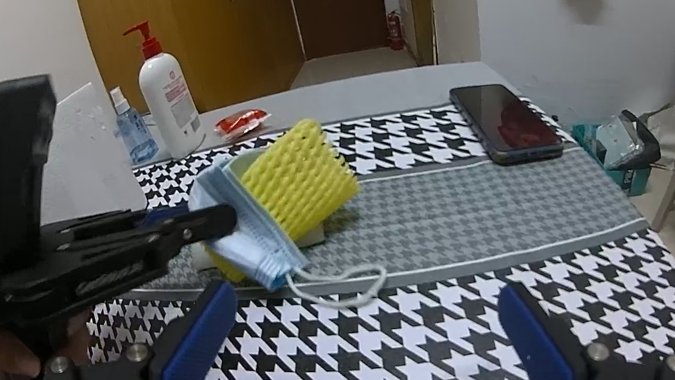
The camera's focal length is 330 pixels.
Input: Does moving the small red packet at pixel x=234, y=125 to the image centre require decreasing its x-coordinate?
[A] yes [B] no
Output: B
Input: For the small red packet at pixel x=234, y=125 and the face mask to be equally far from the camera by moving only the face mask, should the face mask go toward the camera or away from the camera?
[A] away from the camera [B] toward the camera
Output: A
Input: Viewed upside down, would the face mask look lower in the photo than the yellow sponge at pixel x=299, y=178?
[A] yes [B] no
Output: B
